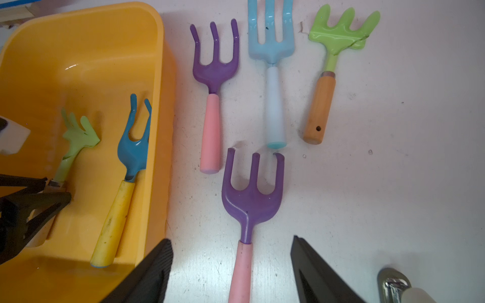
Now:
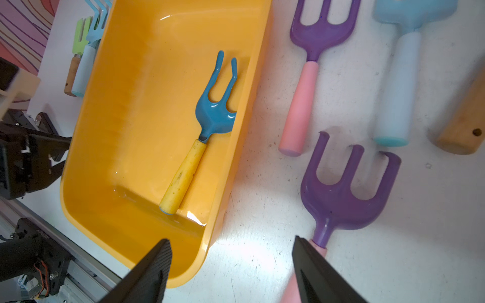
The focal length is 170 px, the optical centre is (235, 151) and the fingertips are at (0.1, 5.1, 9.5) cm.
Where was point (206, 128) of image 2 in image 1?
[131, 167]
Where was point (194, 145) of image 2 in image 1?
[121, 186]
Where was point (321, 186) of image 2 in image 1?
[236, 193]
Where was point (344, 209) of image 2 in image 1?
[256, 206]
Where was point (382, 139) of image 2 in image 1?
[271, 144]
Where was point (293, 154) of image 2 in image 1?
[213, 172]
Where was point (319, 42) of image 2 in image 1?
[216, 78]
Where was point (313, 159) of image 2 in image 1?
[226, 172]
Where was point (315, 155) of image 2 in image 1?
[227, 169]
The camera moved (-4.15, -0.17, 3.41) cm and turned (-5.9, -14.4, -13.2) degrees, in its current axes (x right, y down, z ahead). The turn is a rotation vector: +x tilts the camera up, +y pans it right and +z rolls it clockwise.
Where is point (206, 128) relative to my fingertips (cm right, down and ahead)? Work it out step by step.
Match in image 1: (131, 167)
Lens distortion: small
With the camera's turn undone = (131, 167) rotated by (5.9, 14.4, 13.2) degrees = (184, 132)
Shift in x = 184 − 206 = -22 px
Pixels from centre = 184 − 235 = -51 px
Depth = (focal length × move right − pixels from centre × move ahead) ÷ shift = (170 × (-4.15) − (-51) × 3.41) ÷ (-22) = (-705.5 − (-173.91)) ÷ (-22) = -531.59 ÷ (-22) = 24.2 cm
Right of the camera ≈ -4.1 cm
Down from the camera ≈ -3.0 cm
Offset = (right, down, depth) − fingertips = (-4.1, -3.0, 24.2) − (0.1, 5.1, 9.5) = (-4.2, -8.1, 14.7) cm
Would closing now pinch that exact spot? no
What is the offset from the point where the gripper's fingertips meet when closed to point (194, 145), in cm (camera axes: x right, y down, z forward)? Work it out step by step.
Match in image 1: (121, 186)
Lens distortion: small
With the camera's turn undone = (121, 186) rotated by (5.9, 14.4, 13.2) degrees = (173, 146)
Shift in x = 173 − 194 = -21 px
Pixels from centre = 173 − 235 = -62 px
Depth = (focal length × move right − pixels from centre × move ahead) ÷ shift = (170 × (-4.15) − (-62) × 3.41) ÷ (-21) = (-705.5 − (-211.42)) ÷ (-21) = -494.08 ÷ (-21) = 23.5 cm
Right of the camera = (x − centre x) × depth ÷ focal length = (194 − 235) × 23.5 ÷ 170 = -5.7 cm
Down from the camera = (y − centre y) × depth ÷ focal length = (145 − 151) × 23.5 ÷ 170 = -0.8 cm
Offset = (right, down, depth) − fingertips = (-5.7, -0.8, 23.5) − (0.1, 5.1, 9.5) = (-5.8, -5.9, 14.0) cm
Would closing now pinch that exact spot? no
